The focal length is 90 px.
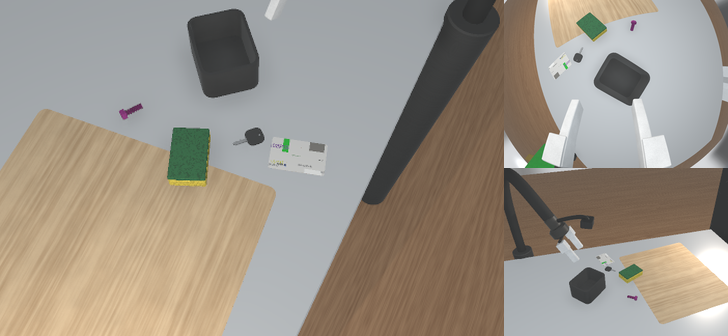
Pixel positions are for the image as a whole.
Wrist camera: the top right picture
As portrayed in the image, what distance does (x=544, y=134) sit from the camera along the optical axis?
3.728 feet

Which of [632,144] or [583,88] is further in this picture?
[632,144]

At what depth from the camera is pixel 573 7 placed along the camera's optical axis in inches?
9.00

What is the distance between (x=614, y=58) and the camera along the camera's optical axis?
0.26 m

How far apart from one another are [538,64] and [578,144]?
361mm

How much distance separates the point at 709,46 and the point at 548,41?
0.74 meters

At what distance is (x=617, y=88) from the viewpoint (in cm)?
27.4

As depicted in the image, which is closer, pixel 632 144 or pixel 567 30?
pixel 567 30

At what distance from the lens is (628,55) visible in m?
0.27

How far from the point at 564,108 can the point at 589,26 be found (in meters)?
0.28

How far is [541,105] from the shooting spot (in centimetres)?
106.1

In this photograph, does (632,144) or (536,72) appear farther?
(536,72)

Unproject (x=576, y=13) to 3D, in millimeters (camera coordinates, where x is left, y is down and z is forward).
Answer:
(141, -249, 235)

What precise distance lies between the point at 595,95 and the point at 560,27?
0.27 m

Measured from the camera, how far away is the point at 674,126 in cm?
31.1

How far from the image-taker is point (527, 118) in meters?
1.08

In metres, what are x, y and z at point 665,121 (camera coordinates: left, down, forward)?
(-0.194, 0.149, 0.303)
